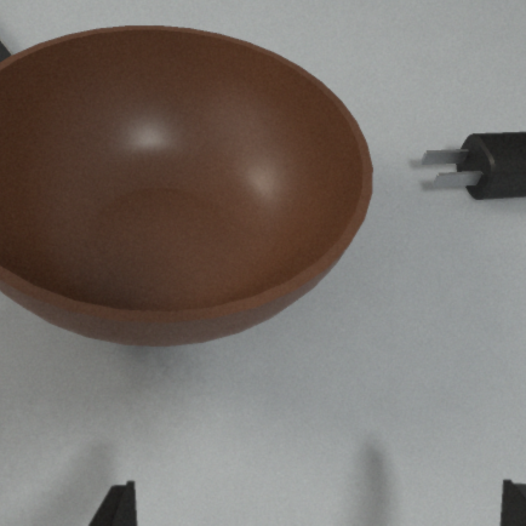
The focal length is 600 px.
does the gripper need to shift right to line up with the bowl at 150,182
no
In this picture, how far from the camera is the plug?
approximately 23 centimeters
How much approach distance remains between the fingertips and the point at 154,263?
approximately 9 centimeters
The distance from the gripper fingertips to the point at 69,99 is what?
approximately 16 centimeters
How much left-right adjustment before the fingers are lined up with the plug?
right 8 centimeters
